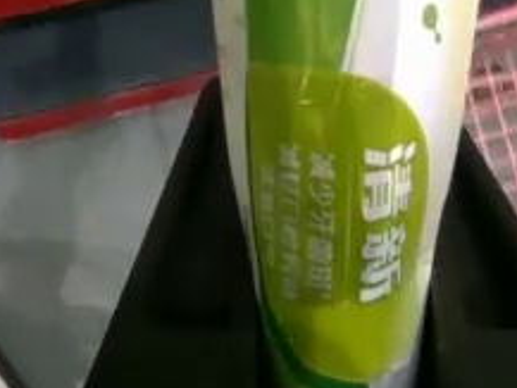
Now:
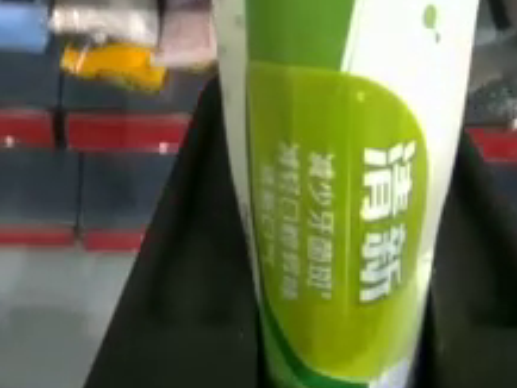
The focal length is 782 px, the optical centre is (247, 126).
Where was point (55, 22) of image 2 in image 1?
out of view
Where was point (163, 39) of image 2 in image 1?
out of view
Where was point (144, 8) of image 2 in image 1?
out of view
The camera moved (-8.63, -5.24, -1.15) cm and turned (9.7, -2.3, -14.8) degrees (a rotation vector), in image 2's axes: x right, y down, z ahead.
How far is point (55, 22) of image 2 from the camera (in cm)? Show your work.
Match in image 1: out of view, so can't triangulate
Estimated depth: about 71.4 cm
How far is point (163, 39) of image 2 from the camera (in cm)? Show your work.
Match in image 1: out of view, so can't triangulate
Estimated depth: about 72.6 cm
